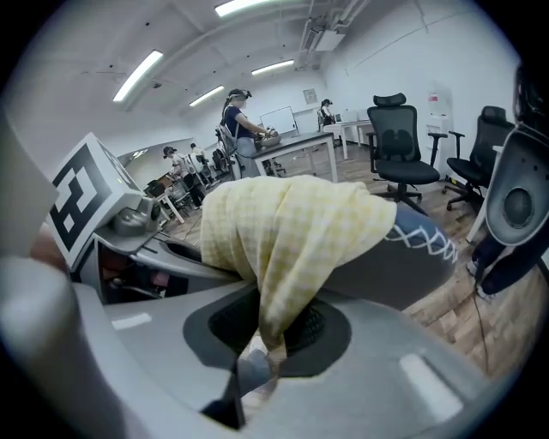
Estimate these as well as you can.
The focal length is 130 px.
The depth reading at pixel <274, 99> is 3.58 m.
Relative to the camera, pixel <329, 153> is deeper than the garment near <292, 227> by 1.01 m.
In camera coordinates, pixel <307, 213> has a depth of 0.08 m.
